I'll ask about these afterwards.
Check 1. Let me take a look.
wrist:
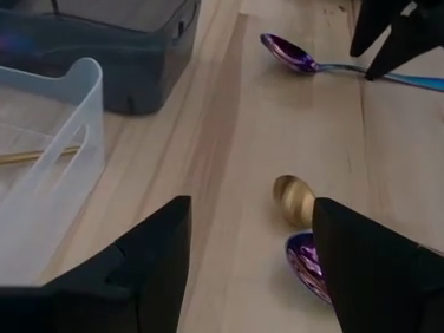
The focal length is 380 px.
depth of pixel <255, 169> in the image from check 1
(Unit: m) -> From where the picture was taken, pixel <255, 169> in the image from check 1 is about 0.299 m away.
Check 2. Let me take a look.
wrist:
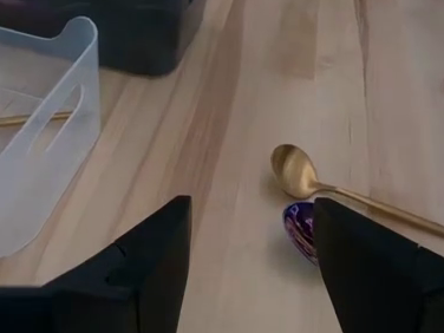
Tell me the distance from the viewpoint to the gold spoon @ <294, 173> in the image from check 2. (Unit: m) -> In camera coordinates, the gold spoon @ <294, 173> in the image from check 2 has a depth of 0.255 m.
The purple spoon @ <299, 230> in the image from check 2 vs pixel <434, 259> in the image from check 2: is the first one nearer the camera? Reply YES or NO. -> NO
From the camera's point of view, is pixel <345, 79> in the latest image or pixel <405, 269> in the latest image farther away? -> Given pixel <405, 269> in the latest image and pixel <345, 79> in the latest image, the farther one from the lens is pixel <345, 79> in the latest image.
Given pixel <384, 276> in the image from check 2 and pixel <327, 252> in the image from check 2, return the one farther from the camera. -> Measured from the camera, the farther of pixel <384, 276> in the image from check 2 and pixel <327, 252> in the image from check 2 is pixel <327, 252> in the image from check 2.
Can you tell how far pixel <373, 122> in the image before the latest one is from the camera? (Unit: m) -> Pixel <373, 122> in the image before the latest one appears at a camera distance of 0.347 m.
